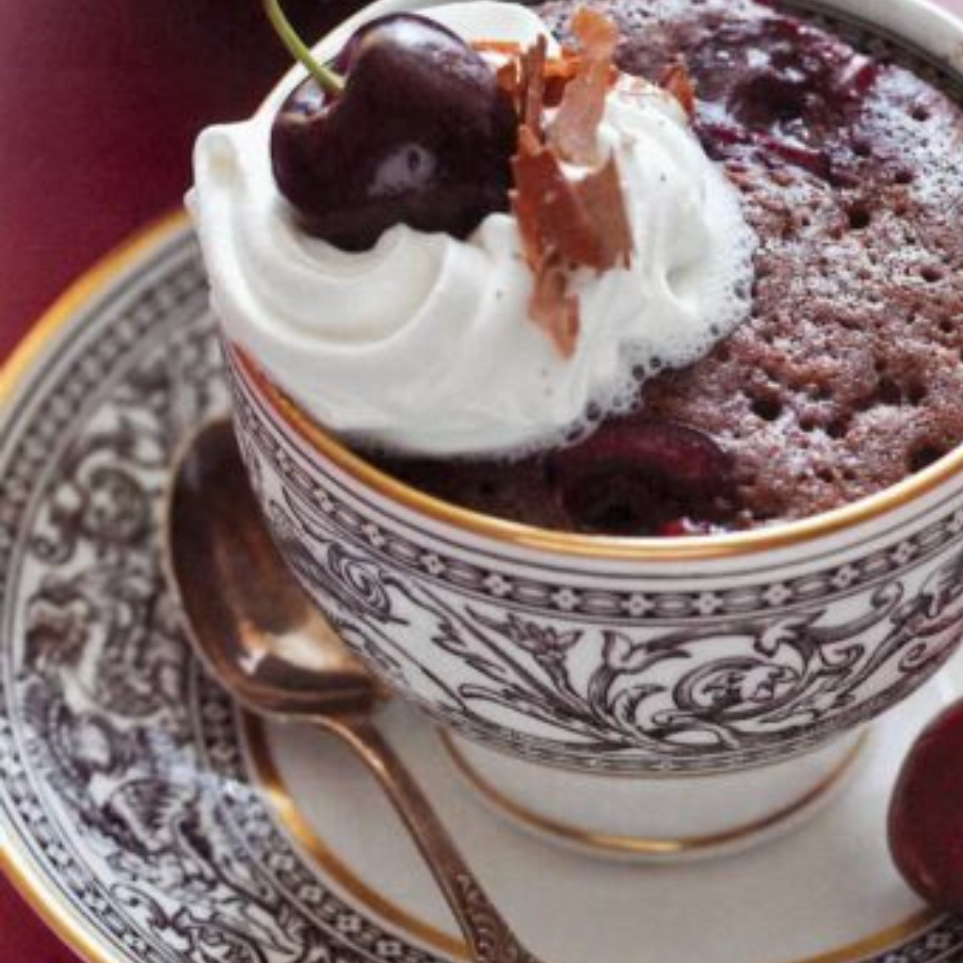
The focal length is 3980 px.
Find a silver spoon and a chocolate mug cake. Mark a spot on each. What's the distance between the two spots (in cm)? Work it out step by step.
Silver spoon: at (345, 704), depth: about 43.7 cm
Chocolate mug cake: at (828, 280), depth: about 40.3 cm
Gap in the image plane: about 7.0 cm
Depth gap = 43.7 - 40.3 = 3.4 cm
Total distance = sqrt(gap in the image plane^2 + depth gap^2) = sqrt(7.0^2 + 3.4^2) = 7.8 cm
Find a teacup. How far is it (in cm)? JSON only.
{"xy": [780, 602], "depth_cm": 37.8}
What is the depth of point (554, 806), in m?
0.43
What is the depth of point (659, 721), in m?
0.39
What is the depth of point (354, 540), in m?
0.39
